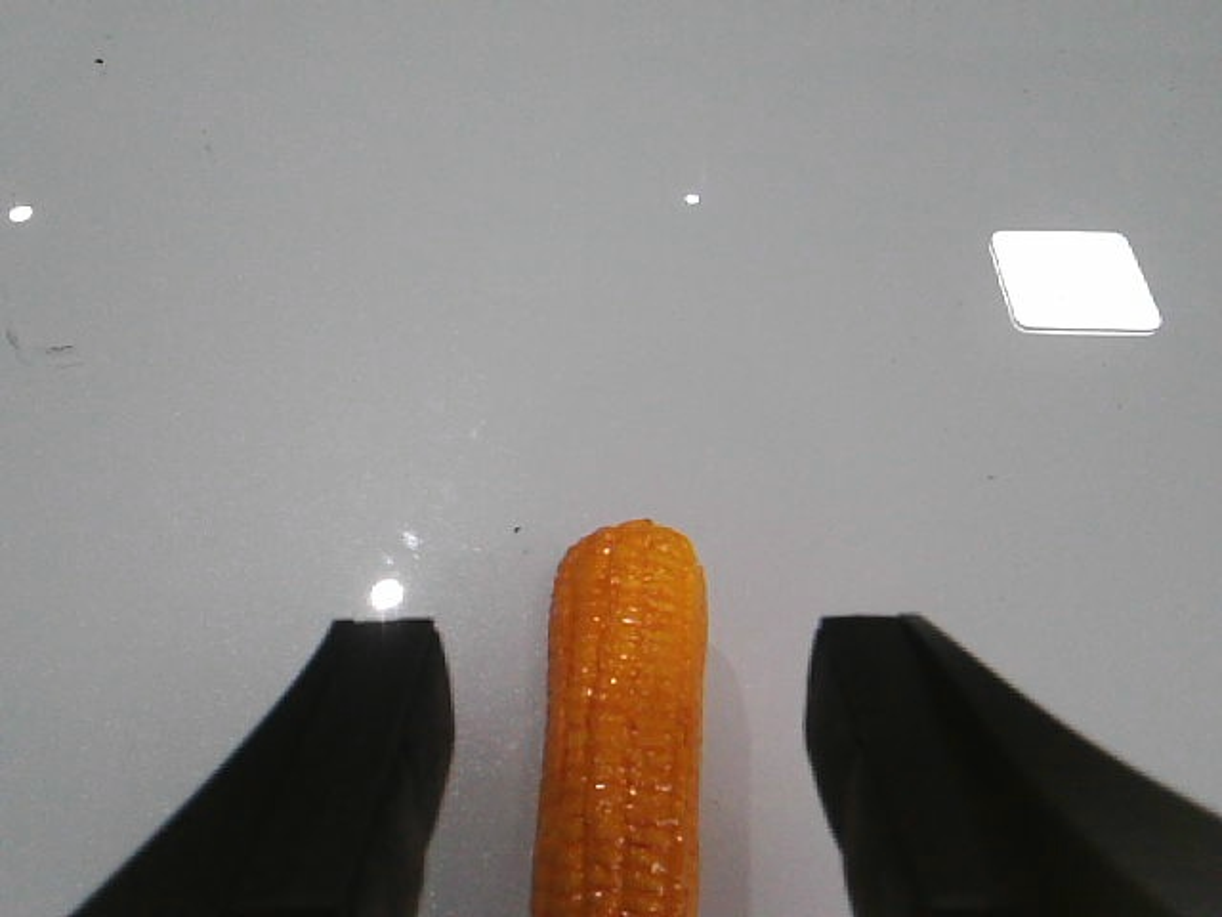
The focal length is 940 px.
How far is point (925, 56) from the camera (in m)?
0.506
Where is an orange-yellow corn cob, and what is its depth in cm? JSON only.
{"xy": [617, 845], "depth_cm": 21.3}
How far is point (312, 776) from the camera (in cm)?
8.3
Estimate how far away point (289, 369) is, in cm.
36.2
